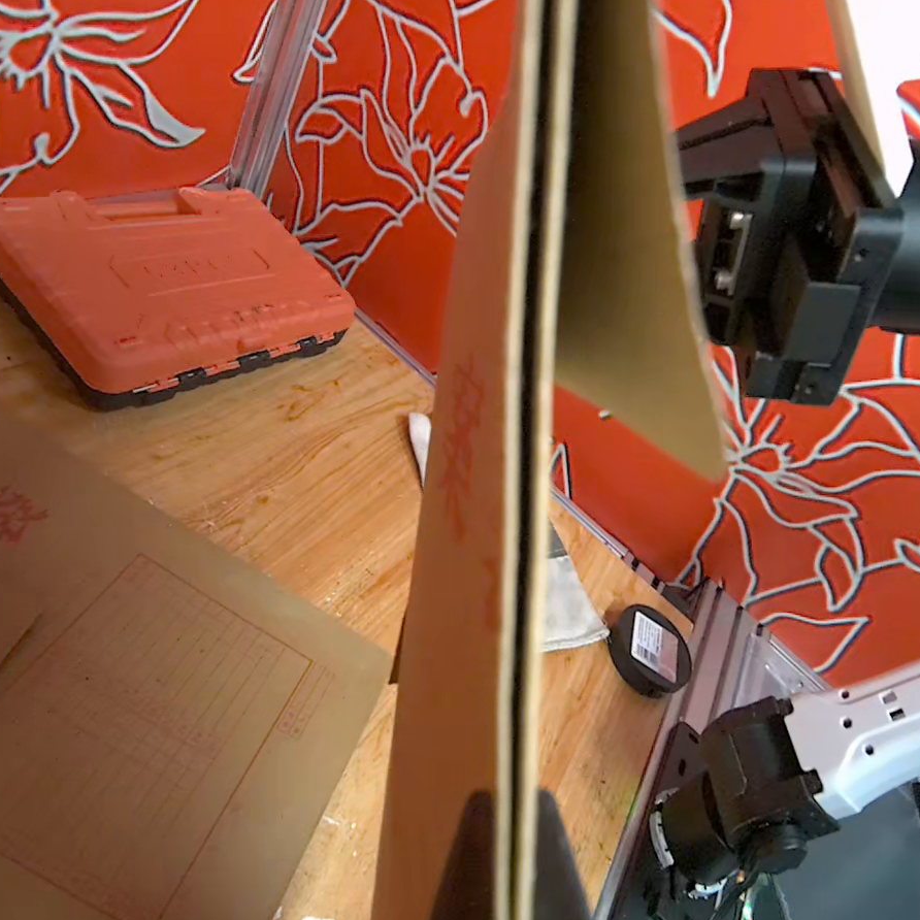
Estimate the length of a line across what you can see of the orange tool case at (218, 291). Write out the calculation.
Actual size ≈ 27.3 cm
Opposite edges: (11, 305), (337, 283)
Size in the image = √((337 - 11)² + (305 - 283)²) = 327 px
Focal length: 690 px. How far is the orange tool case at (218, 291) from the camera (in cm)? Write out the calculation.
Distance = focal length × actual size / size in the image = 690 × 27.3 / 327 = 57.6 cm
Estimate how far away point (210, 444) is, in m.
0.564
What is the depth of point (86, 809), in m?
0.364
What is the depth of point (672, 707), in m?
0.639
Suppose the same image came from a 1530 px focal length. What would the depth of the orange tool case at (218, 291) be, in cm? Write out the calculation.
Distance = focal length × actual size / size in the image = 1530 × 27.3 / 327 = 127.7 cm
